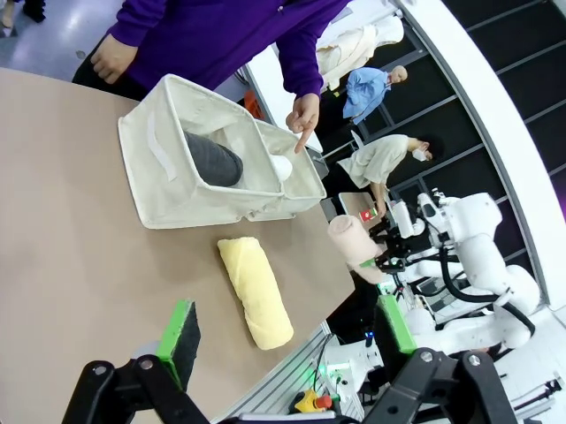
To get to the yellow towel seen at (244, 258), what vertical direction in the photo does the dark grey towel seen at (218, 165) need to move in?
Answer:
down
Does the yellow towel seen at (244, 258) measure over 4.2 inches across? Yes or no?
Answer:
no
